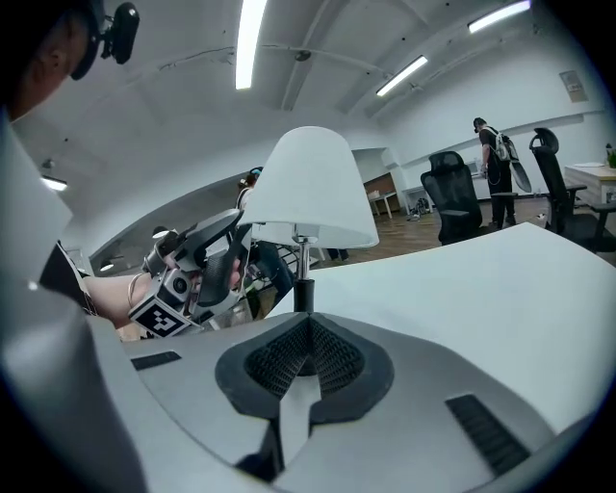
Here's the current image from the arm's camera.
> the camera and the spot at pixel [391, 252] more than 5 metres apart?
nope
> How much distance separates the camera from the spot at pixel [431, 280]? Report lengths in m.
0.30 metres
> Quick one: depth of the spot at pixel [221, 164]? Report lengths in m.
2.33 metres
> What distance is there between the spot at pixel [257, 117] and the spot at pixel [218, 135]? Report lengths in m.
0.90 metres
